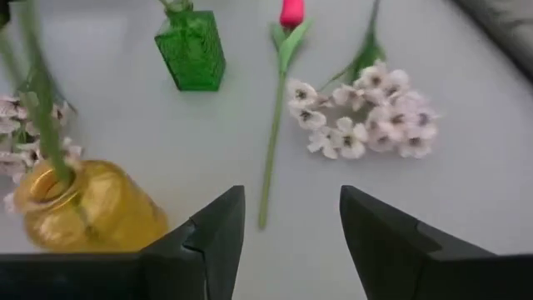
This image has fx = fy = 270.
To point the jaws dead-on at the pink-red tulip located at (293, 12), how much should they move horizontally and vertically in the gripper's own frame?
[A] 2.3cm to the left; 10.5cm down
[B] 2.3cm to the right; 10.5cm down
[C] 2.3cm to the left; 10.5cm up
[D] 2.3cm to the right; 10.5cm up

[D] 2.3cm to the right; 10.5cm up

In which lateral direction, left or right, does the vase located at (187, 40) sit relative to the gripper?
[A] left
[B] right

[A] left

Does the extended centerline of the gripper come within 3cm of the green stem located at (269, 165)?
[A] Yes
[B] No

[B] No

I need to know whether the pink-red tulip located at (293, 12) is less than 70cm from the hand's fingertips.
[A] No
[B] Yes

[B] Yes

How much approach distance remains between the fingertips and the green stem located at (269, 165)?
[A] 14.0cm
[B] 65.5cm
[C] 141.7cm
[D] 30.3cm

[A] 14.0cm

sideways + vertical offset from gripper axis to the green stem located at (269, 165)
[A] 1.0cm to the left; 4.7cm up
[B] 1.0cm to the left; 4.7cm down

[B] 1.0cm to the left; 4.7cm down

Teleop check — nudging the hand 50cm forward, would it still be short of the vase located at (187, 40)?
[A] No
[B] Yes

[A] No

